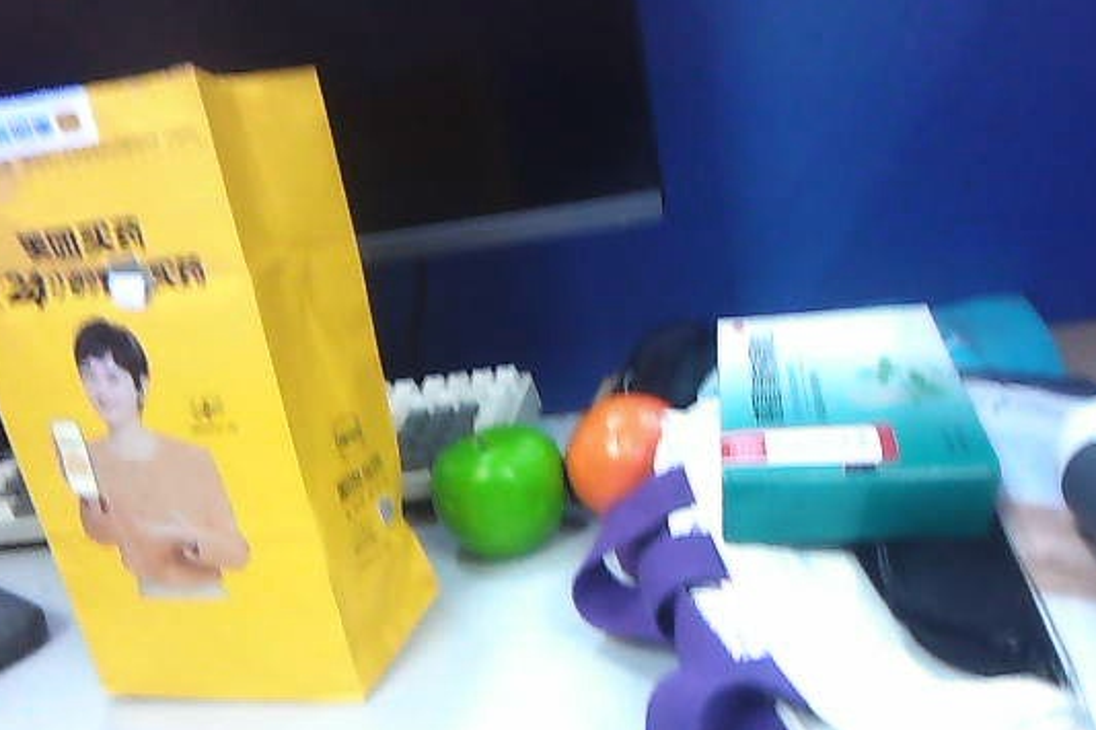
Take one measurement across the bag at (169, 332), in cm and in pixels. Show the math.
Physical size ≈ 27.5 cm
Edges: (111, 83), (255, 698)
Apparent size = √((255 − 111)² + (698 − 83)²) = 632 px
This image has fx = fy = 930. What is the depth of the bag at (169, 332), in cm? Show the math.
Depth = focal length × physical size ÷ apparent size = 930 × 27.5 ÷ 632 = 40.5 cm
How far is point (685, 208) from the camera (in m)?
0.684
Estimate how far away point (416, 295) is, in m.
0.718
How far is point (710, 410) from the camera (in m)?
0.479
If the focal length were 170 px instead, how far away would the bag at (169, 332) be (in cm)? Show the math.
Depth = focal length × physical size ÷ apparent size = 170 × 27.5 ÷ 632 = 7.4 cm
